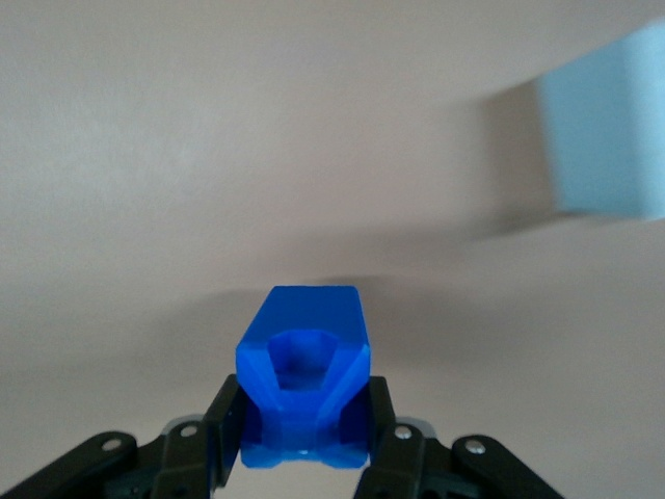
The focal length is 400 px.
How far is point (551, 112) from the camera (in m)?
0.260
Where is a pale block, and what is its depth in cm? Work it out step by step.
Pixel: (608, 136)
Opposite edges: (600, 49), (600, 214)
Size in the image = 214 − 49 = 165 px
Actual size ≈ 9.2 cm
Depth = focal length × actual size ÷ size in the image = 400 × 9.2 ÷ 165 = 22.3 cm
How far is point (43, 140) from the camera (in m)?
0.245
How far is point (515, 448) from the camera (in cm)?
30.1
